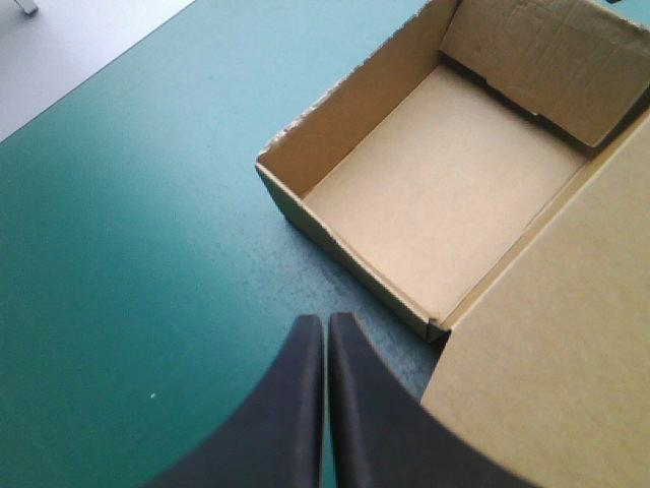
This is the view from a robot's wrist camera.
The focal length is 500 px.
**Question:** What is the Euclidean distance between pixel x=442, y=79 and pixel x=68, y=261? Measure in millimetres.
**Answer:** Somewhere around 411 millimeters.

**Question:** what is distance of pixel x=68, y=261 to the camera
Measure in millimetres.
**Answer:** Approximately 501 millimeters.

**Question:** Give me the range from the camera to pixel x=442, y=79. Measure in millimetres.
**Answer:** Close to 499 millimeters.

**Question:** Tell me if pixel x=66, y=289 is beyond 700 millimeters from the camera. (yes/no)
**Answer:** No.

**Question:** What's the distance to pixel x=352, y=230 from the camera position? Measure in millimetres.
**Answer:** Roughly 460 millimeters.

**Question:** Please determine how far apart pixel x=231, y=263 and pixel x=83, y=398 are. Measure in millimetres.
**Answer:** The distance is about 172 millimeters.

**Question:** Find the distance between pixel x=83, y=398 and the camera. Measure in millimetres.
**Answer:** 448 millimeters, roughly.

